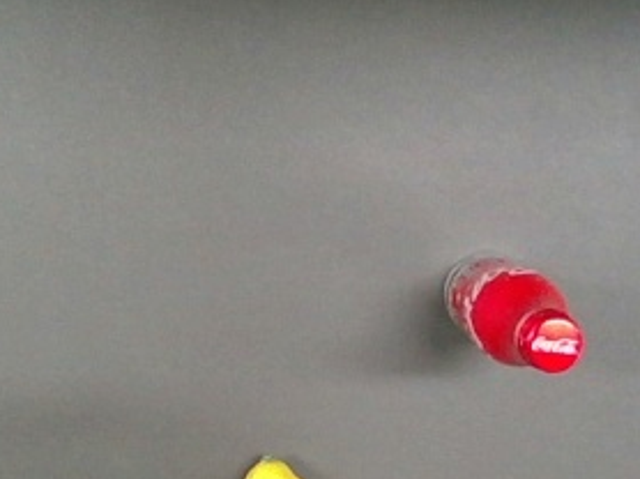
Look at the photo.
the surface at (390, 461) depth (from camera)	0.599 m
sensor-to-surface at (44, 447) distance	0.598 m
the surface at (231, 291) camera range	0.591 m
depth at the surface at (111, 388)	0.595 m
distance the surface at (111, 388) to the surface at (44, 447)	0.060 m
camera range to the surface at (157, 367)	0.594 m
